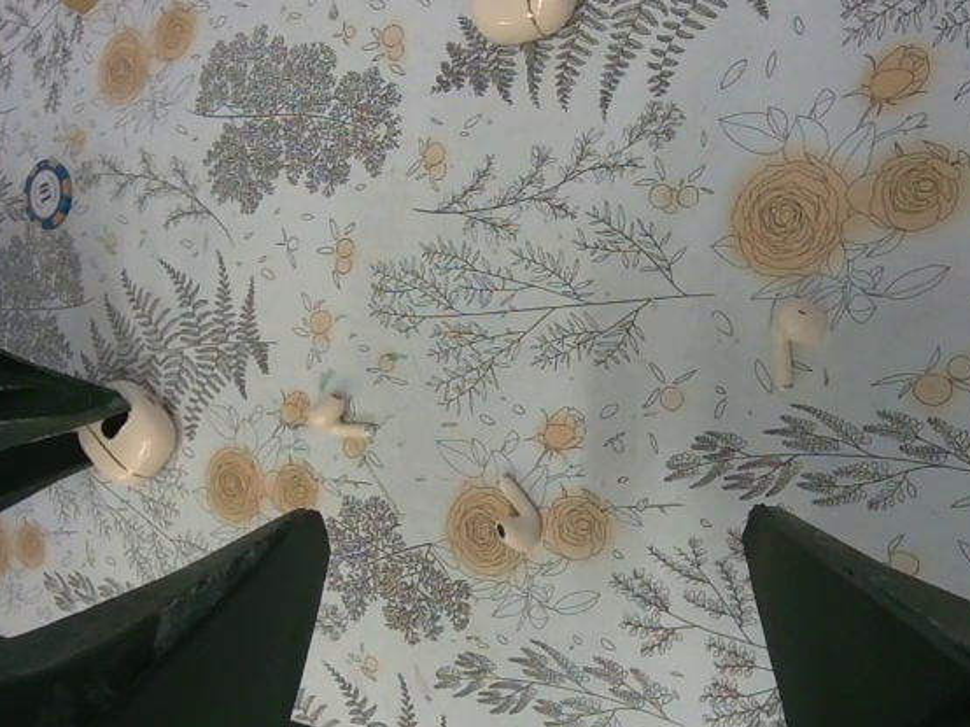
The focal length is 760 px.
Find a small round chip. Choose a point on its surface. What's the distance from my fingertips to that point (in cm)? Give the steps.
Where the fingertips would meet: pixel (535, 522), depth: about 14.9 cm
Small round chip: pixel (49, 184), depth: about 43.9 cm
Forward = object depth - fingertip depth = 43.9 - 14.9 = 29.0 cm
Right of the fingertips: about -28.6 cm
Down from the fingertips: about -16.1 cm
Total distance = sqrt(forward^2 + right^2 + down^2) = sqrt(29.0^2 + (-28.6)^2 + (-16.1)^2) = 43.8 cm
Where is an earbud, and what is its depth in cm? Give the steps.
Position in the image: (519, 529)
Edges: (517, 550), (522, 489)
Size in the image = sqrt((522 - 517)^2 + (550 - 489)^2) = 61 px
Physical size: about 2.5 cm
Distance from the camera = focal length * physical size / size in the image = 760 * 2.5 / 61 = 31.1 cm
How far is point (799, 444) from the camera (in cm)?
27.1
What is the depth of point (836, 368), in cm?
26.5
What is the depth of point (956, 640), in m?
0.081
